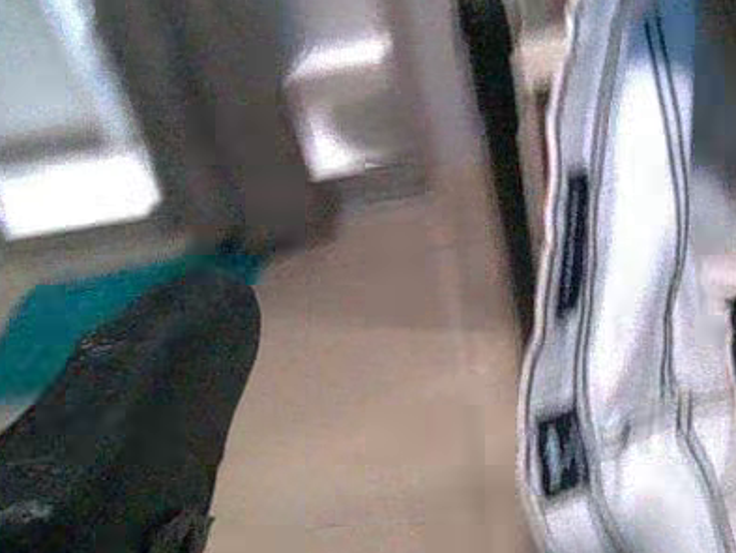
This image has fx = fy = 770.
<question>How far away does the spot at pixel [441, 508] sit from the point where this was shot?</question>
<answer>0.954m</answer>
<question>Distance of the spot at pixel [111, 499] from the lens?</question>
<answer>0.066m</answer>
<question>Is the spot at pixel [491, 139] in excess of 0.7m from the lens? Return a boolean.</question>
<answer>False</answer>
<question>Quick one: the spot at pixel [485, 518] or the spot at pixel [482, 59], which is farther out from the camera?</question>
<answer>The spot at pixel [485, 518]</answer>
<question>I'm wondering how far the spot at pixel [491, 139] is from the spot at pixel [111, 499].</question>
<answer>0.360m</answer>
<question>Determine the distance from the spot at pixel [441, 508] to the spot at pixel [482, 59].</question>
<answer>0.709m</answer>
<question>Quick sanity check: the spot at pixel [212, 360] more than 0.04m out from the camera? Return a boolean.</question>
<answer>True</answer>
